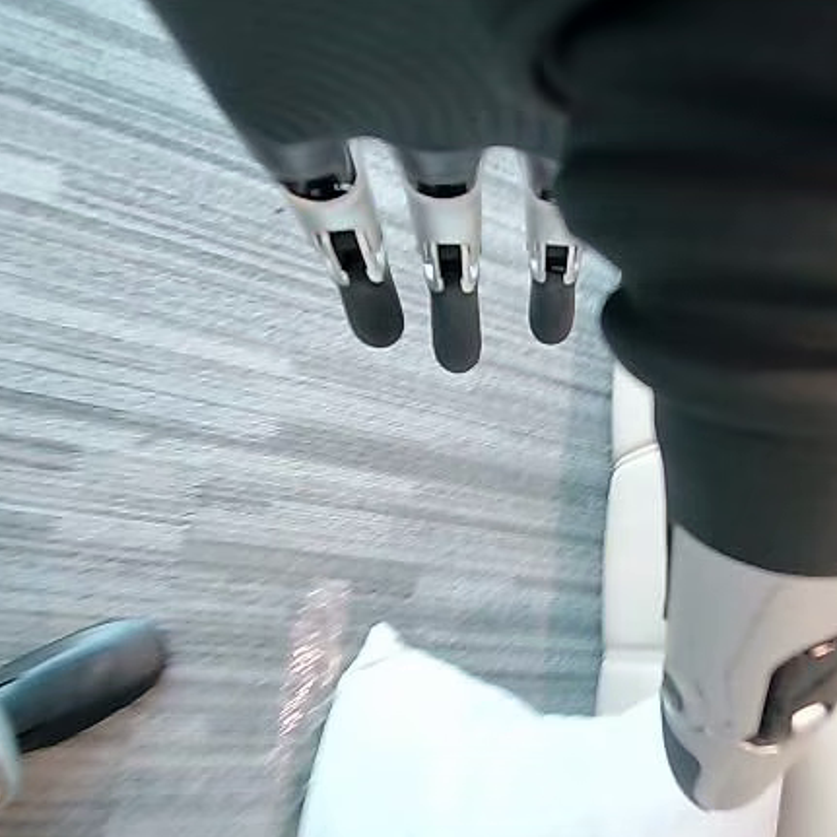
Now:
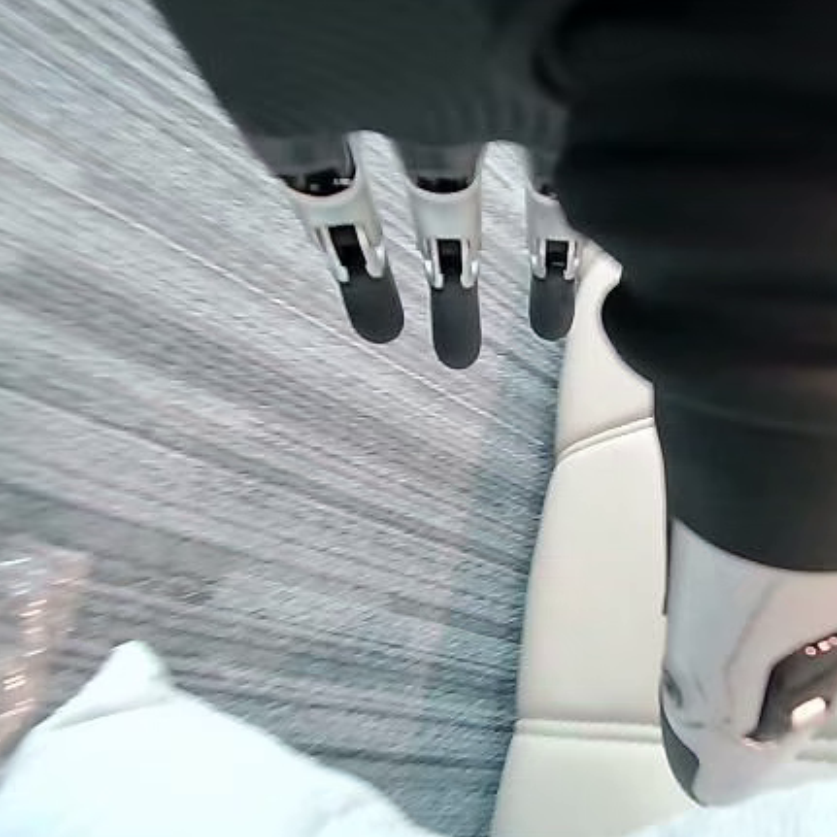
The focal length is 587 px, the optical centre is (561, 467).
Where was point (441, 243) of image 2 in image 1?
on the gripper
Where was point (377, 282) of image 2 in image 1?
on the gripper
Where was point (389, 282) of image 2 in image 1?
on the gripper
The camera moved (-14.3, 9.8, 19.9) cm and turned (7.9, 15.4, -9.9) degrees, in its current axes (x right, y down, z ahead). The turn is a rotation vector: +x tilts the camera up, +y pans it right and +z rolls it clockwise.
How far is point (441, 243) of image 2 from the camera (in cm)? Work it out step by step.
Match in image 1: it moves with the camera, so can't triangulate
Estimated depth: about 15.9 cm
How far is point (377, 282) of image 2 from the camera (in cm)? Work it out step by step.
Match in image 1: it moves with the camera, so can't triangulate
Estimated depth: about 16.1 cm
